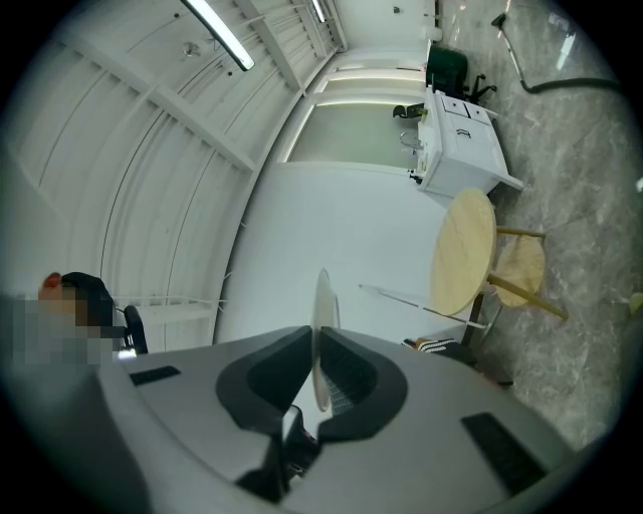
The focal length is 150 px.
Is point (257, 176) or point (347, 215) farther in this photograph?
point (257, 176)

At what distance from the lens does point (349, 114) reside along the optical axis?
1.630 metres

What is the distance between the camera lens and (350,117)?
1.614m

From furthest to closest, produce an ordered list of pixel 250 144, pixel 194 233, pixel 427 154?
pixel 250 144 → pixel 194 233 → pixel 427 154

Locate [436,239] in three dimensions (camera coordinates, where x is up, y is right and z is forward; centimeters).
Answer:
(12.1, 94.4, 108.8)

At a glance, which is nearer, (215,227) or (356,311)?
(356,311)

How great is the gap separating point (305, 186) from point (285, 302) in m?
1.224

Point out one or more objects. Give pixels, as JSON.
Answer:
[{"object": "plate", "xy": [324, 296]}]

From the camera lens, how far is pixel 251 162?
1.553m

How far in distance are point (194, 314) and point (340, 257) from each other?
1731 mm

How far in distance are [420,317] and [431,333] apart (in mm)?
170

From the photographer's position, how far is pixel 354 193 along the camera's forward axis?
1.370 m

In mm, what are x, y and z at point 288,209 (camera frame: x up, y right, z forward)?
(479, -364, 1566)

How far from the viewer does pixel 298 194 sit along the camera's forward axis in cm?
155.8

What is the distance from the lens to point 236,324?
1564 mm

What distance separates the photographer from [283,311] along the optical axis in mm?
1402

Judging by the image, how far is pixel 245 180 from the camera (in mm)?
1627

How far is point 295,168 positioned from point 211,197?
3.344ft
